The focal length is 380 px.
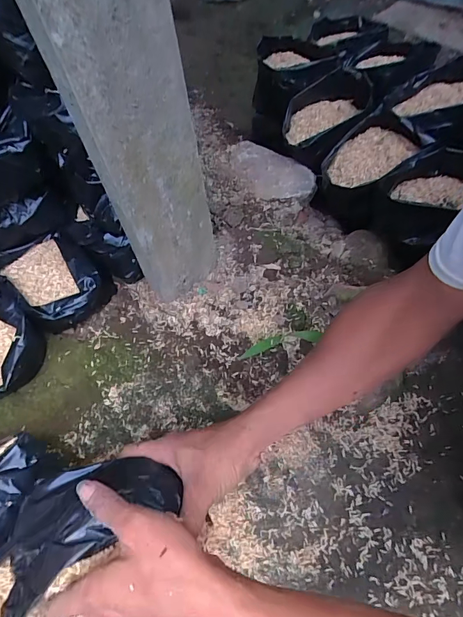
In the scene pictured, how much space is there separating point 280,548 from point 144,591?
0.245m

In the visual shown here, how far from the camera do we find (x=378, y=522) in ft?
1.525

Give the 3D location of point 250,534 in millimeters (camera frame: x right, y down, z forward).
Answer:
(23, 272, 459)

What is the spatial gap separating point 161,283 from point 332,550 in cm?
40.5

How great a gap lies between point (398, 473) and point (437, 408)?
0.115 metres

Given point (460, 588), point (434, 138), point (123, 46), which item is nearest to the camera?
point (123, 46)

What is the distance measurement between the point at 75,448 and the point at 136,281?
0.261 metres

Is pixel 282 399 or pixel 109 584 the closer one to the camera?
pixel 109 584

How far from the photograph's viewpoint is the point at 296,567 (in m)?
0.447

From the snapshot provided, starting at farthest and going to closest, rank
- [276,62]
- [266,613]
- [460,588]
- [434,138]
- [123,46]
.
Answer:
[276,62], [434,138], [460,588], [123,46], [266,613]

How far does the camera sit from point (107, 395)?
536 millimetres

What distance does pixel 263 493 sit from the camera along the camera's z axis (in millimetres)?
468

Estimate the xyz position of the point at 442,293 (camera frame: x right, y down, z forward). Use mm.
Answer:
(206, -15, 373)

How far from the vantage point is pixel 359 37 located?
0.754 metres

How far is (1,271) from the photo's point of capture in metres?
0.557

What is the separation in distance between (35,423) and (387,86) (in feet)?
2.622

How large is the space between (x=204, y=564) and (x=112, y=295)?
444 mm

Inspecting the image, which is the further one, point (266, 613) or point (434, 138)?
point (434, 138)

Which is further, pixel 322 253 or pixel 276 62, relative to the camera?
pixel 276 62

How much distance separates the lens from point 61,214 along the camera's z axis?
59.3cm

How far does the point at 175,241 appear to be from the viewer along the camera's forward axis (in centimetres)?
51.6

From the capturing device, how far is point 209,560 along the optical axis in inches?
10.69

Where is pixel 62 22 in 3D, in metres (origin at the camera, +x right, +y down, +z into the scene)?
(-0.123, -0.209, 0.278)
